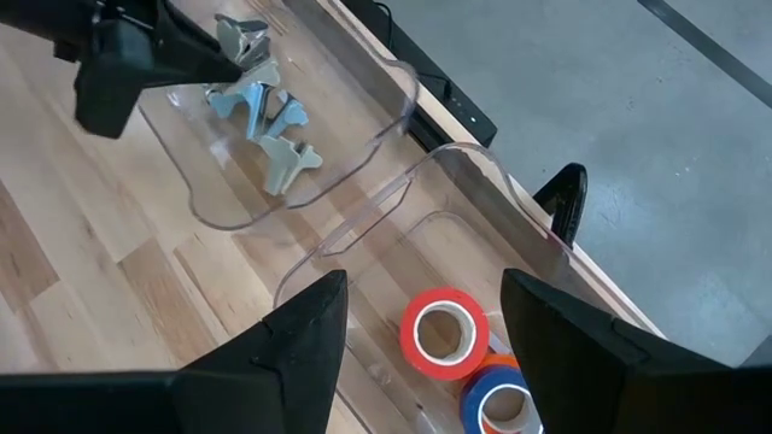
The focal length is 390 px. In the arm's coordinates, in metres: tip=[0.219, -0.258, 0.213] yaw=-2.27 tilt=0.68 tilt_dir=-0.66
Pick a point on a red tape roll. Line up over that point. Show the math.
Red tape roll: pixel (445, 332)
Spot straight below the gripper: (414, 320)
Error right in the image ≈ 0.027 m
Error up in the image ≈ -0.005 m
Image right, in the arm's axes = (cos(yaw), sin(yaw)) = (cos(-2.27), sin(-2.27)) = (-0.644, -0.765)
Image up, in the arm's axes = (-sin(yaw), cos(yaw)) = (0.765, -0.644)
Move = error right · image right + error up · image up = 0.027 · (-0.644, -0.765) + (-0.005) · (0.765, -0.644) = (-0.021, -0.017) m
Target = tip + move = (0.219, -0.258) + (-0.021, -0.017) = (0.198, -0.275) m
Length of the move = √((-0.021)² + (-0.017)²) = 0.027 m
Lined up to begin with (within 0.02 m)? 0.027 ≥ 0.02, so no
